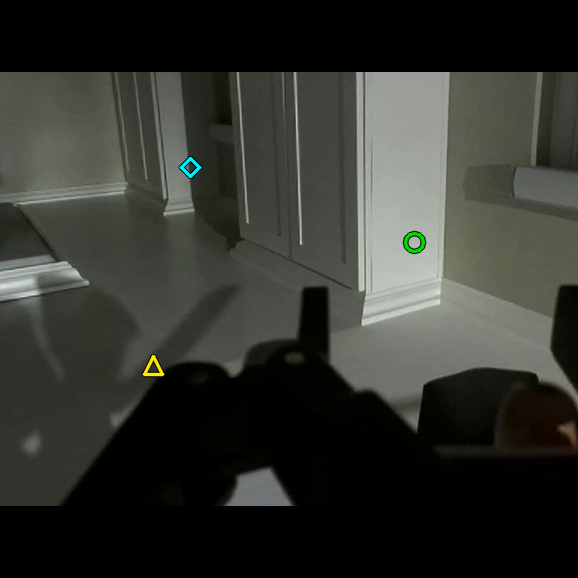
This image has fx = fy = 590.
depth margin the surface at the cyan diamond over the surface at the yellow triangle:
1.92 meters.
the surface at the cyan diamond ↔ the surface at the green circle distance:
1.98 meters.
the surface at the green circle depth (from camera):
1.82 meters.
